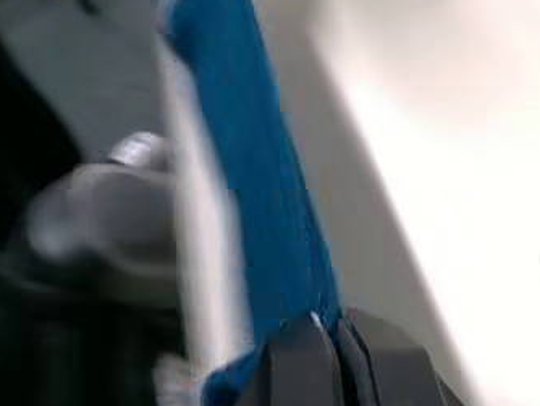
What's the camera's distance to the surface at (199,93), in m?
Depth: 0.184m.
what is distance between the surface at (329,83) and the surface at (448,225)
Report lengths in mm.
The distance is about 73mm.
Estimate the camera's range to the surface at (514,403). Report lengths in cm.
About 15.0cm.
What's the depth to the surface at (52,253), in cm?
I'd estimate 37.4cm.
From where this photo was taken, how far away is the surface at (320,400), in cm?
I'd say 6.6cm.
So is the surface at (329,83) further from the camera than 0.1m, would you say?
yes
